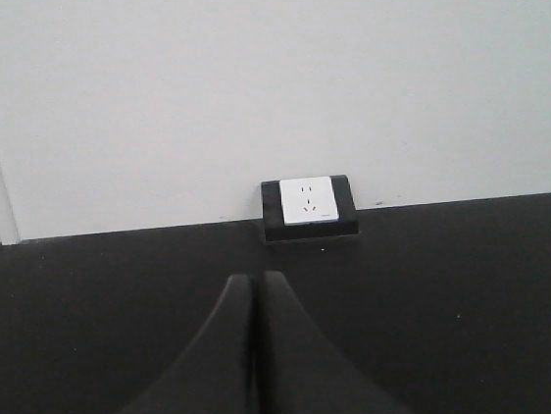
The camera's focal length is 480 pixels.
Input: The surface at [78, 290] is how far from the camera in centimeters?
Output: About 65.3 cm from the camera.
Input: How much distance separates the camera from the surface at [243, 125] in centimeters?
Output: It's 77.2 cm away.
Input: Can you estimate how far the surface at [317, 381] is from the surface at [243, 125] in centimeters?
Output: I'd say 71.8 cm.
